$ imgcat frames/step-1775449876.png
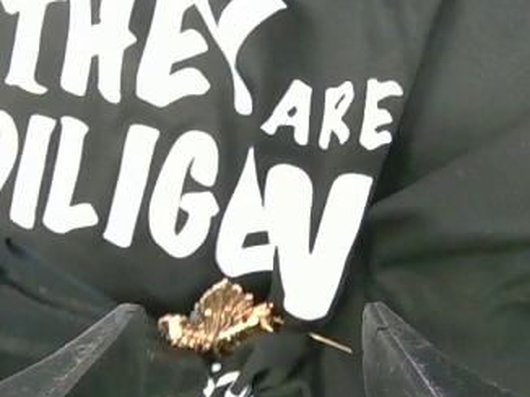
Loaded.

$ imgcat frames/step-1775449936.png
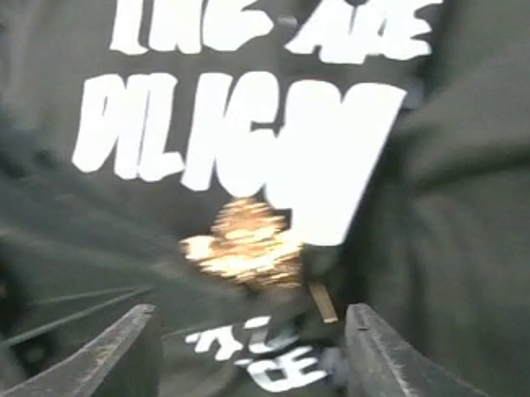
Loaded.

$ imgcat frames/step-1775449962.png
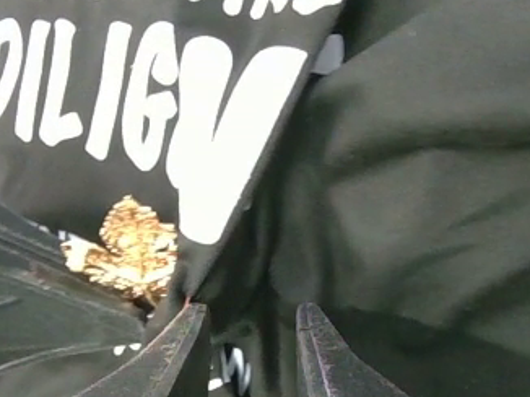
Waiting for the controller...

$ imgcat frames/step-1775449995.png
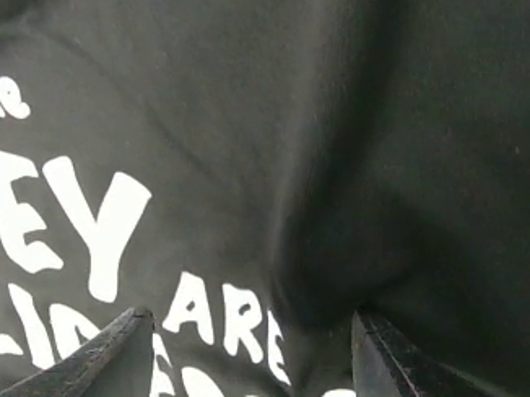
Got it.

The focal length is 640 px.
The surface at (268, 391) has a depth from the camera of 17 cm.
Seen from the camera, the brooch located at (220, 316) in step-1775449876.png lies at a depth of 21 cm.
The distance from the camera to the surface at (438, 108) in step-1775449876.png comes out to 20 cm.
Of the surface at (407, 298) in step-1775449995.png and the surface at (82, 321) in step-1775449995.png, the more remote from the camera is the surface at (82, 321) in step-1775449995.png.
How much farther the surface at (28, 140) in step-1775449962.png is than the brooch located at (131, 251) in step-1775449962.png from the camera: 9 cm.
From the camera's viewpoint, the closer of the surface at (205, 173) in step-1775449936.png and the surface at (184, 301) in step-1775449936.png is the surface at (184, 301) in step-1775449936.png.
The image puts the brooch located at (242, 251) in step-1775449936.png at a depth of 19 cm.
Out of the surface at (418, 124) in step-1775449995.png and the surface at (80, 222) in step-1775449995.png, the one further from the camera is the surface at (80, 222) in step-1775449995.png.
